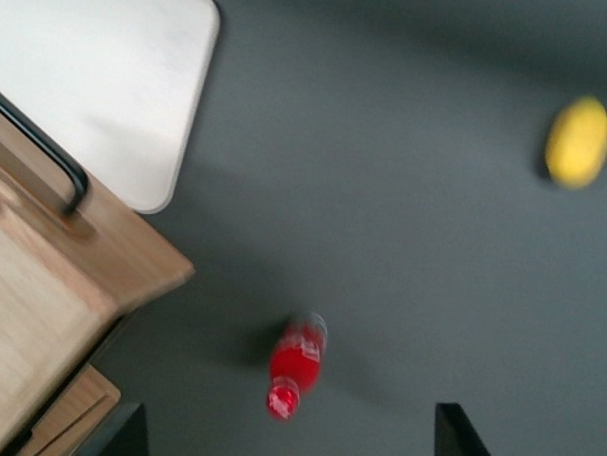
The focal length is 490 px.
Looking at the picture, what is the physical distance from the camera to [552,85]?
1.812 feet

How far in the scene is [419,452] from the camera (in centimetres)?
62.7

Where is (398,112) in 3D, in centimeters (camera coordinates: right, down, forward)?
(11.2, -13.5, 57.6)

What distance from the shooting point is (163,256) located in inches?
16.23

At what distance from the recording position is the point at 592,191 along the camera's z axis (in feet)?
1.846

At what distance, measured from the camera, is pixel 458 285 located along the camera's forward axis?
59.4 centimetres

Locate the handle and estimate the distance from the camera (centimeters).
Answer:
(8, 112), 32.9 centimeters

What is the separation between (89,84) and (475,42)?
1.517ft

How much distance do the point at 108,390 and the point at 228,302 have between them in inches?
8.17

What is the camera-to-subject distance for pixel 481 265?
1.928 ft

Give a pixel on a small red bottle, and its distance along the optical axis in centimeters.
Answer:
[294, 367], 47.8 centimeters

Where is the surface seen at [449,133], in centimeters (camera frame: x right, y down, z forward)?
(17.1, -11.1, 57.2)

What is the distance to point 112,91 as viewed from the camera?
2.004ft

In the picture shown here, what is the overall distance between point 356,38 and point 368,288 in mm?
296

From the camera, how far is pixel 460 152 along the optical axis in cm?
57.4

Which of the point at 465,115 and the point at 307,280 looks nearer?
the point at 465,115

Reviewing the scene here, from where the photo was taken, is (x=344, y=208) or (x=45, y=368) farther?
(x=344, y=208)

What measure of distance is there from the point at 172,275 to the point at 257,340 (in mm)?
266
